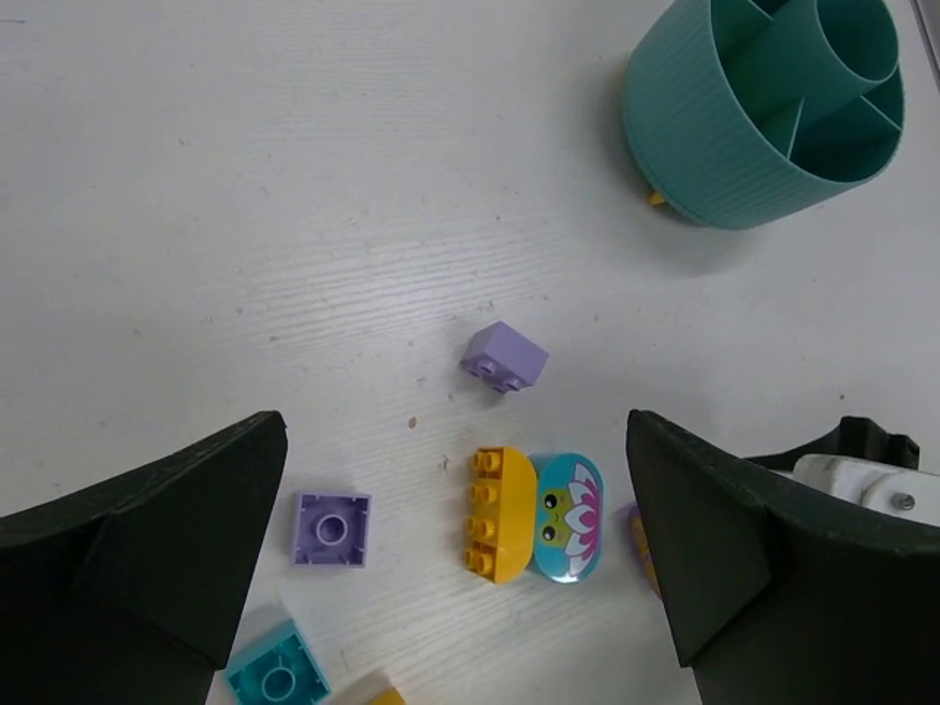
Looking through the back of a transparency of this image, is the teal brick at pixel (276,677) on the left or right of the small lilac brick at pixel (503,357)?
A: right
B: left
A
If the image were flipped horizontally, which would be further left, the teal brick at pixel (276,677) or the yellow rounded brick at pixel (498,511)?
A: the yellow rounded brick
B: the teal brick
A
